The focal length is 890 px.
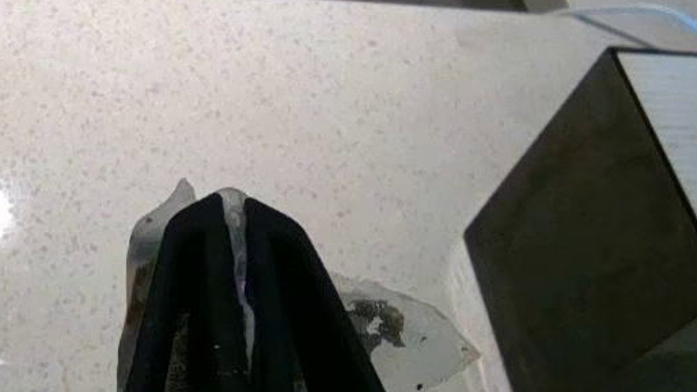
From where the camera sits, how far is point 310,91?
577mm

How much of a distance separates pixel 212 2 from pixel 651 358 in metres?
0.353

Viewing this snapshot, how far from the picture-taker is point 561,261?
462 millimetres

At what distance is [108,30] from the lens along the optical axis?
21.72 inches

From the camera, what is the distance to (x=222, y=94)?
552mm

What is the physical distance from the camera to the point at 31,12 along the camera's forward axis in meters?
0.540

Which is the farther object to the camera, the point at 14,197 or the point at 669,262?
the point at 14,197

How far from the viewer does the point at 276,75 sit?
22.66 inches

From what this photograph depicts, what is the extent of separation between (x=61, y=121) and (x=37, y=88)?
0.091 ft

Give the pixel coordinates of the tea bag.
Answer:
(396, 339)

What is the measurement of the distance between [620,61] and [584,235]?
8.1cm

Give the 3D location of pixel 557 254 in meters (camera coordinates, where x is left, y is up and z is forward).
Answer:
(-0.100, -0.030, 0.465)

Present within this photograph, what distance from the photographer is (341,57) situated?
1.983ft

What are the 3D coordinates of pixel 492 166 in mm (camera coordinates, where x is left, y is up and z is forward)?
(-86, 18, 591)

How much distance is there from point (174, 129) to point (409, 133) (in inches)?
6.00

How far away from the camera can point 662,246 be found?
401 millimetres
